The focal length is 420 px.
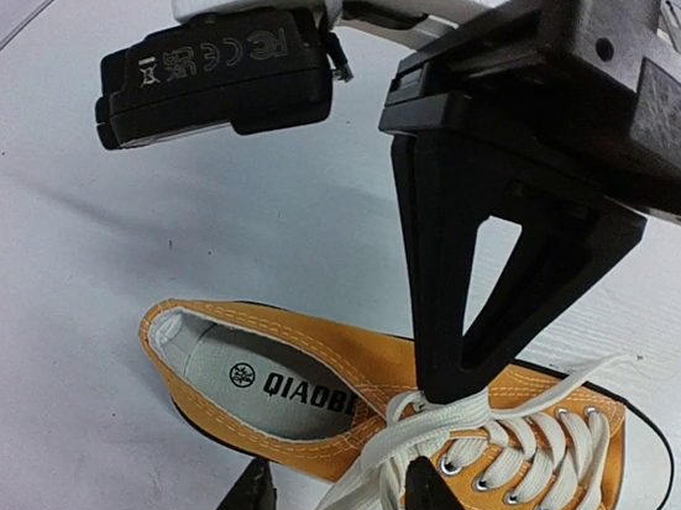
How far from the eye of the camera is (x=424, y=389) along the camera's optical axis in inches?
4.74

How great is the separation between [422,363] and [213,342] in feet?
0.336

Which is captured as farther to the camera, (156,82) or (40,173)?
(40,173)

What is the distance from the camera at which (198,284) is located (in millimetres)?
215

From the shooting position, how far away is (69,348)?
0.642ft

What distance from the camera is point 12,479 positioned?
16.1 centimetres

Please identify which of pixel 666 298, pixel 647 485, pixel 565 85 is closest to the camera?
pixel 565 85

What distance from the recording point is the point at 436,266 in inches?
3.90

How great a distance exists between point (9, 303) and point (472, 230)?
0.262 metres

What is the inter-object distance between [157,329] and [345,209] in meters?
0.133

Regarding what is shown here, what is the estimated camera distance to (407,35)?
3.80 inches

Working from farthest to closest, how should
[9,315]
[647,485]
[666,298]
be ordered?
[666,298] → [9,315] → [647,485]

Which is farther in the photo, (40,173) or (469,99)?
(40,173)

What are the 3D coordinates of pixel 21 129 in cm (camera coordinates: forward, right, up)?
(26.1, -25.6, 10.2)

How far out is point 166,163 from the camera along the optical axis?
0.247 m

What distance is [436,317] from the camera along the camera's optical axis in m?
0.107

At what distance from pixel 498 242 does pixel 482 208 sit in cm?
15.7

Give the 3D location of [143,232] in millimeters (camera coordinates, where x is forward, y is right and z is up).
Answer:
(227, -114, 13)

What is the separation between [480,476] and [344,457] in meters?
0.050

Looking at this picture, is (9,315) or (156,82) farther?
(9,315)

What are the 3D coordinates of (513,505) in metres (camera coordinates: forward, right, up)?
(0.131, 0.065, -0.095)

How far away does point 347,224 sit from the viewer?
23.4 cm
